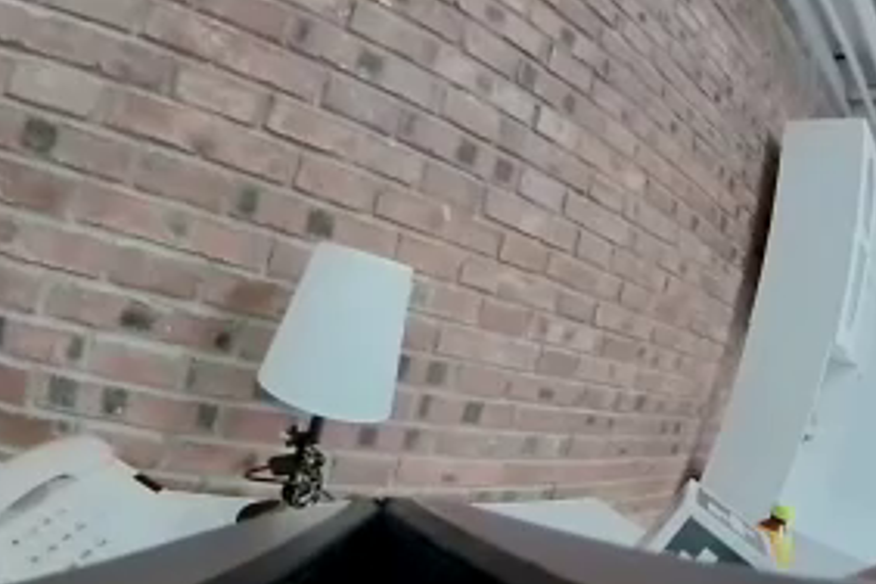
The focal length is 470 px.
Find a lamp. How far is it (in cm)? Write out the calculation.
Pixel: (333, 333)
Opposite edges: (258, 375), (392, 397)
Size in the image = √((392 − 258)² + (397 − 375)²) = 136 px
Physical size ≈ 14.9 cm
Distance from the camera = focal length × physical size ÷ size in the image = 470 × 14.9 ÷ 136 = 51.5 cm
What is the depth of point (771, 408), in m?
1.124
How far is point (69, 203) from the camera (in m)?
0.483
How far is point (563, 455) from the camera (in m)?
0.959
